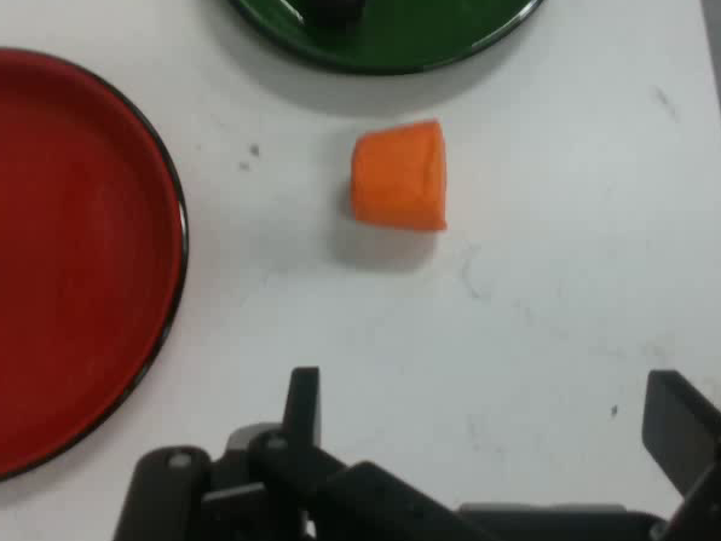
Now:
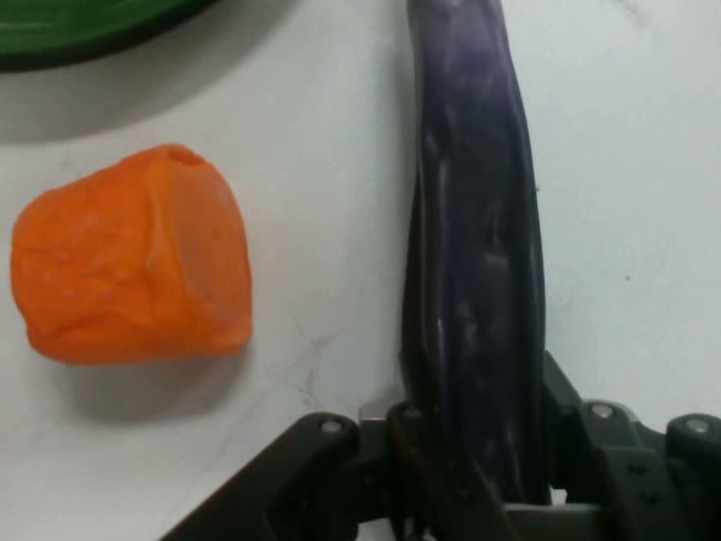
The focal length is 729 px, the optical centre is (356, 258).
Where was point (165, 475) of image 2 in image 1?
[380, 297]
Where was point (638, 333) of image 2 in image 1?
[648, 276]
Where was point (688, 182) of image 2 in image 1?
[688, 205]
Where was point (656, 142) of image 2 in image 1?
[674, 182]
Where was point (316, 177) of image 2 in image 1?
[489, 163]
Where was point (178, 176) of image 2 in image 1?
[440, 136]
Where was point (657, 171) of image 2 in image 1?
[672, 197]
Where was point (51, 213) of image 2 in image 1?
[379, 139]
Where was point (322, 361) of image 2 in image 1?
[475, 257]
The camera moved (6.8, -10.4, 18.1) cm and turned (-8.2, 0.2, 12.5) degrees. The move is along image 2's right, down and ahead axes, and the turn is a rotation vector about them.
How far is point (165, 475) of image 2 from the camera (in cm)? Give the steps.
Match in image 1: (380, 297)
Lens distortion: small
Corrected for the turn = (380, 297) rotated by (8.2, -0.2, -12.5) degrees = (374, 187)
Shift in y = 187 − 475 = -288 px
Pixels from centre = 187 − 258 = -71 px
Depth = (focal length × move down − pixels from centre × move ahead) / shift = (729 × (-10.4) − (-71) × 18.1) / (-288) = (-7581.6 − (-1285.1)) / (-288) = -6296.5 / (-288) = 21.9 cm
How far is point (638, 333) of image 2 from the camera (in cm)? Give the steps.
Match in image 1: (648, 276)
Lens distortion: small
Corrected for the turn = (648, 276) rotated by (8.2, -0.2, -12.5) degrees = (634, 108)
Shift in y = 108 − 333 = -225 px
Pixels from centre = 108 − 258 = -150 px
Depth = (focal length × move down − pixels from centre × move ahead) / shift = (729 × (-10.4) − (-150) × 18.1) / (-225) = (-7581.6 − (-2715)) / (-225) = -4866.6 / (-225) = 21.6 cm
